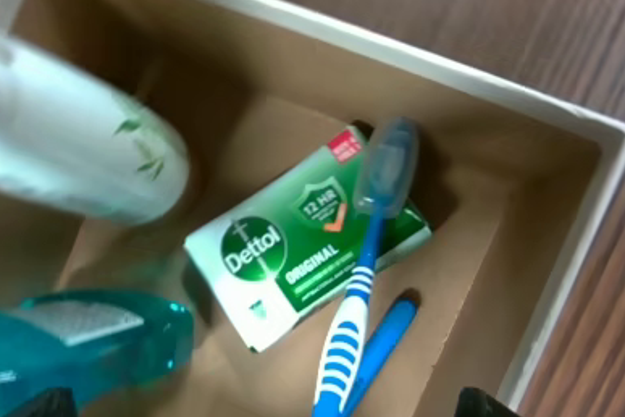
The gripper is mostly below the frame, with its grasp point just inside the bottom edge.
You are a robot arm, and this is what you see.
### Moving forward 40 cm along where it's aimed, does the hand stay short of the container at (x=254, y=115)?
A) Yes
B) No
B) No

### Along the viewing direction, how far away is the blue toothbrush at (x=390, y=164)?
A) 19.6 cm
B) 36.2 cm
A) 19.6 cm

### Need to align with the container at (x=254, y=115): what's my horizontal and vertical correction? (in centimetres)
0.6 cm to the left, then 1.0 cm up.

